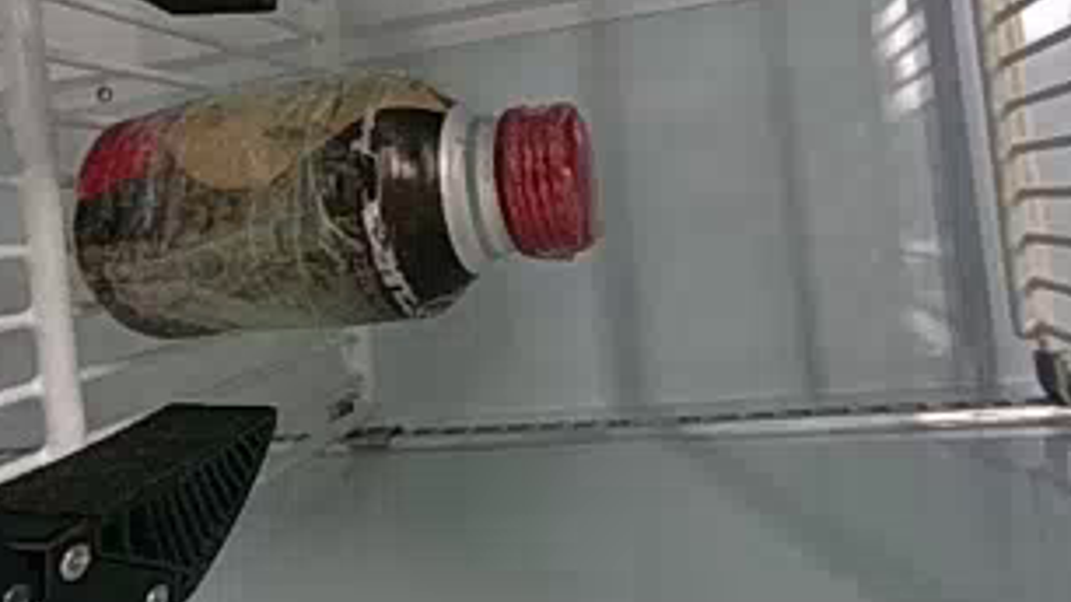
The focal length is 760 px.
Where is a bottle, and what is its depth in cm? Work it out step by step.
Position in the image: (295, 204)
Endpoints: (76, 221), (589, 182)
Size in pixels = sqrt((589 - 76)^2 + (221 - 182)^2) = 514 px
True size: about 12.9 cm
Distance from the camera = focal length * true size / size in pixels = 760 * 12.9 / 514 = 19.1 cm
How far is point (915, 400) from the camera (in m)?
0.318
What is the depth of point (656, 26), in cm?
34.0
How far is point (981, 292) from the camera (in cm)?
31.3
